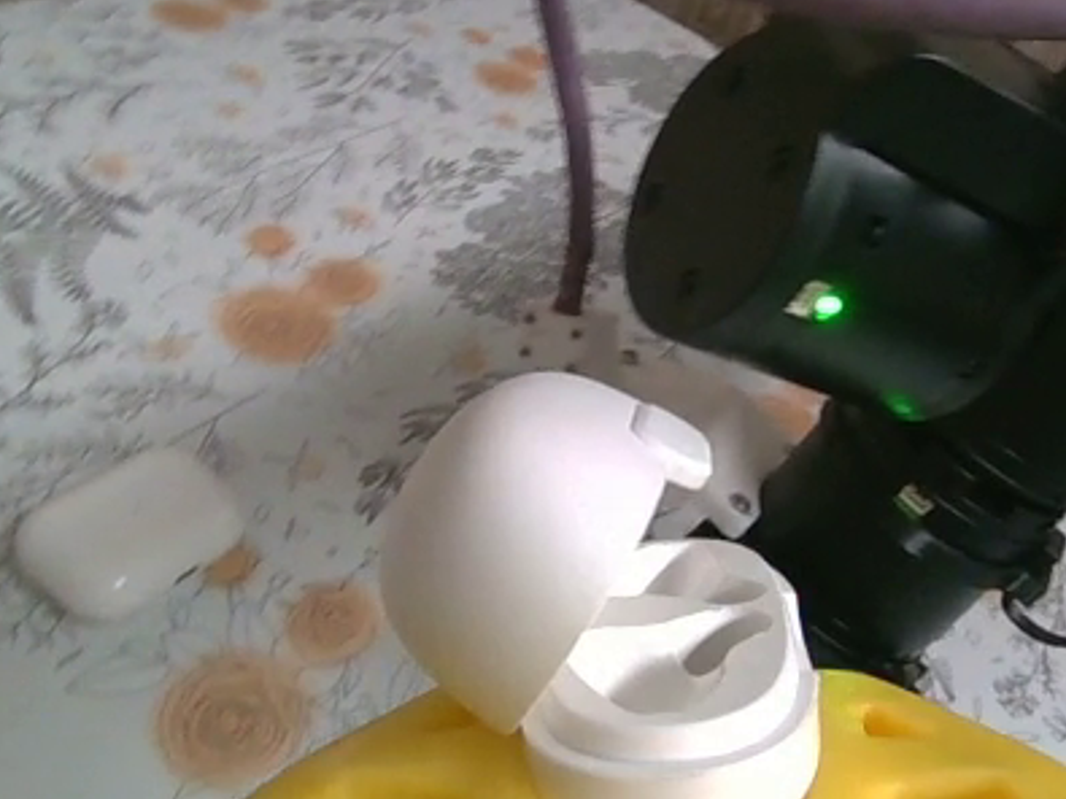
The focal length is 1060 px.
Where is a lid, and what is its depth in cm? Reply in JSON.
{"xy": [524, 535], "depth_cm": 6.6}
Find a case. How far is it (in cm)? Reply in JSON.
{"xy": [659, 711], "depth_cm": 6.9}
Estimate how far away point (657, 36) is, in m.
0.780
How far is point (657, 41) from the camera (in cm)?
77.0
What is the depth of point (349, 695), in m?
0.312
